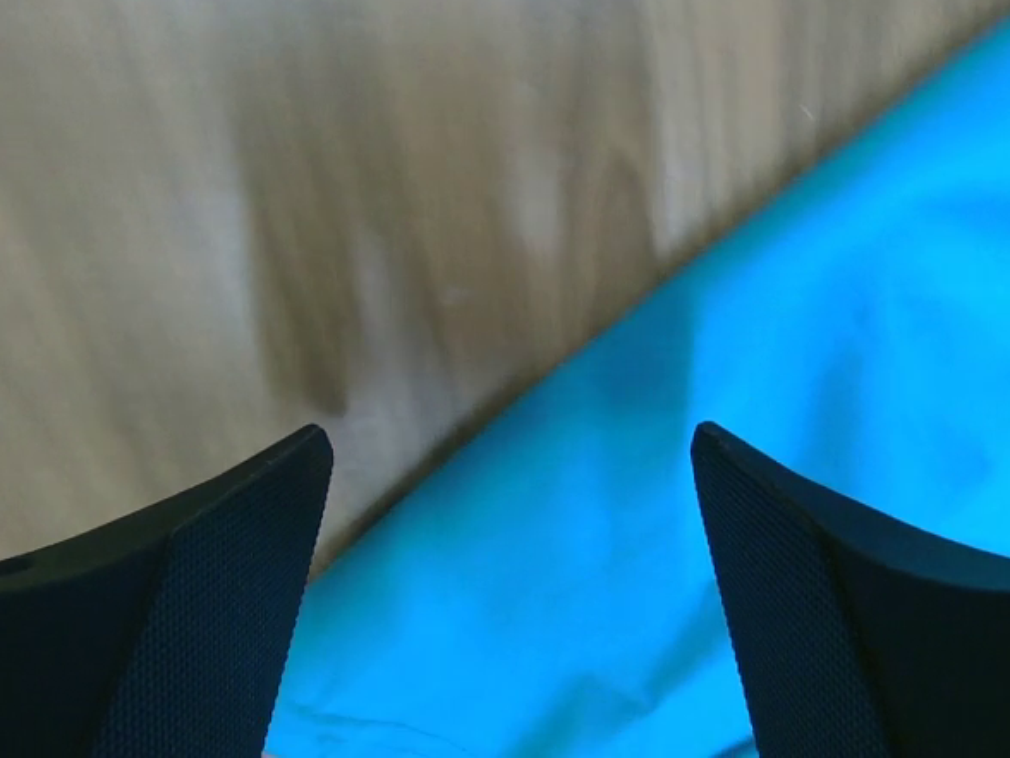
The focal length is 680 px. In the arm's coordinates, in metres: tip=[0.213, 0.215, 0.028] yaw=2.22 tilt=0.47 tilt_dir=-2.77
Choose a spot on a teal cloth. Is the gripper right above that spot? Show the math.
Teal cloth: at (878, 332)
Going straight down, the gripper lands at: (500, 409)
Gap right in the image ~ 0.093 m
Gap up in the image ~ 0.015 m
Image right, in the arm's axes = (cos(yaw), sin(yaw)) = (cos(2.22), sin(2.22)) = (-0.605, 0.797)
Image up, in the arm's axes = (-sin(yaw), cos(yaw)) = (-0.797, -0.605)
Move = gap right * image right + gap up * image up = 0.093 * (-0.605, 0.797) + 0.015 * (-0.797, -0.605) = (-0.068, 0.065) m
New position = tip + move = (0.213, 0.215) + (-0.068, 0.065) = (0.145, 0.280) m
Distance to move = sqrt((-0.068)**2 + 0.065**2) = 0.094 m
Lined up (within 0.02 m)? 0.094 >= 0.02, so no
